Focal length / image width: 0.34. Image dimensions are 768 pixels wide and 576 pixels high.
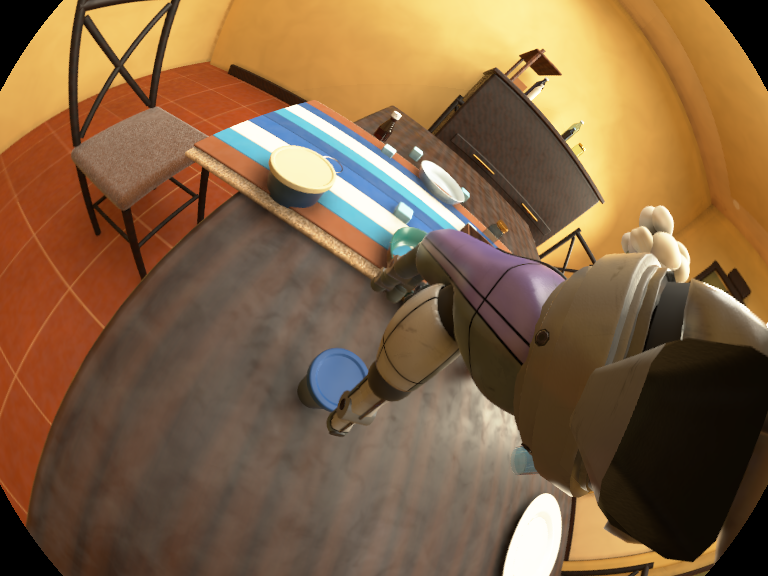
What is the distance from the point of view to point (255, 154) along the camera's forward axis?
354mm

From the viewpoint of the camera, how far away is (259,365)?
0.237 meters

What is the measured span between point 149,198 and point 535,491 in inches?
71.90

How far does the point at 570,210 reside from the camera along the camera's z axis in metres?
1.602

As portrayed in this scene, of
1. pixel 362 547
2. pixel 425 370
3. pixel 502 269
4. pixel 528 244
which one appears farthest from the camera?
pixel 528 244

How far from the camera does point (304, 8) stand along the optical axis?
1.304 metres

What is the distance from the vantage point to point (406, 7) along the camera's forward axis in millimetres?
1239

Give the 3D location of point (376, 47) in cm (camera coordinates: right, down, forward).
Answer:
(-6.5, -208.7, 157.2)

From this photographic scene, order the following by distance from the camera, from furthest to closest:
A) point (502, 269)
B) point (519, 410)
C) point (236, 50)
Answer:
point (236, 50) > point (502, 269) > point (519, 410)

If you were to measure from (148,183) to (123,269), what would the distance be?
0.505 metres

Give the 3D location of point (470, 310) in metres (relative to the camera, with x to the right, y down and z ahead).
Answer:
(0.025, 0.007, 0.072)

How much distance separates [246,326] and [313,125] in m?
0.484

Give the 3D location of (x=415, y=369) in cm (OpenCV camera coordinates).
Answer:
(1.2, 3.1, 9.5)

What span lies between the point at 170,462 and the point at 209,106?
2430 millimetres

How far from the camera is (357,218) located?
0.414 m

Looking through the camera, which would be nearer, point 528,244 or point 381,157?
point 381,157

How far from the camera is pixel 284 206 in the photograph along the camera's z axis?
34.4 cm

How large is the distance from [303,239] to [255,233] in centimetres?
7.0

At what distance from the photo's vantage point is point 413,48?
1526mm

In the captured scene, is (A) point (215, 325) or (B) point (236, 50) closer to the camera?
(A) point (215, 325)

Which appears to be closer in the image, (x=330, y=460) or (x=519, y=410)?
(x=519, y=410)

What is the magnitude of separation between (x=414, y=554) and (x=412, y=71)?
2.661 metres

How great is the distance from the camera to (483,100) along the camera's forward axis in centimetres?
127.7
